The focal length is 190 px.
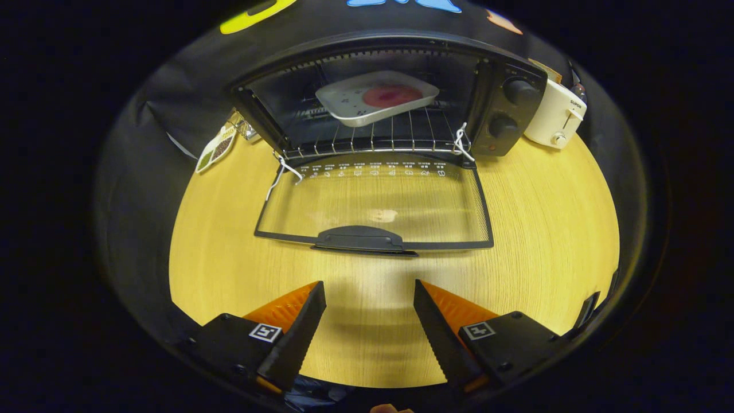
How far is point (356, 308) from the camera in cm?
17.3

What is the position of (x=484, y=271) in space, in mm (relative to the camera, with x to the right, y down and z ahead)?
(128, 81, 170)

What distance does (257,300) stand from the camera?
187 millimetres

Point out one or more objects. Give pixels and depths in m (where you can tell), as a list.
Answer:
- white tray (375, 97): 0.212 m
- wire rack (373, 137)

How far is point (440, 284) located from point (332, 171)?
0.705ft

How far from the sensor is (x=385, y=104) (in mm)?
205

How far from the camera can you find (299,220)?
227 mm

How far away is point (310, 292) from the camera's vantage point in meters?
0.120

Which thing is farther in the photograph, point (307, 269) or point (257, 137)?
point (257, 137)

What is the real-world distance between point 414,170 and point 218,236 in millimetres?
352

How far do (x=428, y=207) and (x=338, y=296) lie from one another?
15.8 cm

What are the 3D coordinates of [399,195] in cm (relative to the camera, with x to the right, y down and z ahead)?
(3.3, -1.9, 22.5)

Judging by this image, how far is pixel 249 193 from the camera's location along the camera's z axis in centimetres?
26.2

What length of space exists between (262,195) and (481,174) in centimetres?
33.4

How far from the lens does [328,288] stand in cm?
19.0

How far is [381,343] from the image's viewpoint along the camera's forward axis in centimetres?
14.4

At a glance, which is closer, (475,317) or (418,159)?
(475,317)

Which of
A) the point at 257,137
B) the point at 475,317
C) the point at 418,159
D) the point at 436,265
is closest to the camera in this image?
the point at 475,317
